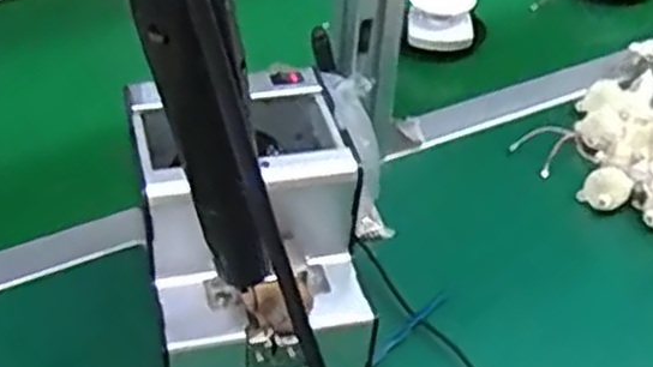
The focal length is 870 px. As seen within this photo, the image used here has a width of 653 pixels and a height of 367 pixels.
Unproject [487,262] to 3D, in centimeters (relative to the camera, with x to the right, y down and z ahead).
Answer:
(12.1, 6.0, 66.2)

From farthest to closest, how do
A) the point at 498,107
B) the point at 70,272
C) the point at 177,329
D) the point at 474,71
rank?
the point at 474,71, the point at 498,107, the point at 70,272, the point at 177,329

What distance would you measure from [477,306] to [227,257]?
25.7 cm

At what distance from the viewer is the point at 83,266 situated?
63.1 cm

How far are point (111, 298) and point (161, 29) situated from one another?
1.053ft

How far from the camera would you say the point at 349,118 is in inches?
24.41

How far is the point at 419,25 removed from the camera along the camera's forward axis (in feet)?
2.885

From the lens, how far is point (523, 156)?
75.0cm

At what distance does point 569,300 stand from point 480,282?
0.215 feet

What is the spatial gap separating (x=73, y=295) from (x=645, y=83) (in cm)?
53.6

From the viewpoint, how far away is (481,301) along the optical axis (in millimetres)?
631

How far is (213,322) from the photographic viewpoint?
49.7 cm

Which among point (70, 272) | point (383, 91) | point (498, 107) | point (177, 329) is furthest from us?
point (498, 107)

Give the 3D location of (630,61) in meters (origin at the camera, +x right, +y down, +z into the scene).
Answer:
(0.281, -0.112, 0.848)

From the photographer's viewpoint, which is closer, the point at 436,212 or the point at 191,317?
the point at 191,317

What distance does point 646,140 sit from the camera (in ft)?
2.322

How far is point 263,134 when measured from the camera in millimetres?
573

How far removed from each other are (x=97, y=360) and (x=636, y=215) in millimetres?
428

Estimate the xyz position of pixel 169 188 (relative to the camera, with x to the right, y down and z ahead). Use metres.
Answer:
(-0.088, 0.003, 0.485)

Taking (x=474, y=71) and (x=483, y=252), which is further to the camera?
(x=474, y=71)

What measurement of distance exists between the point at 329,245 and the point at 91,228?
0.223 m

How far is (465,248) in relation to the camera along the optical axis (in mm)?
671

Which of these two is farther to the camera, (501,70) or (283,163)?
(501,70)
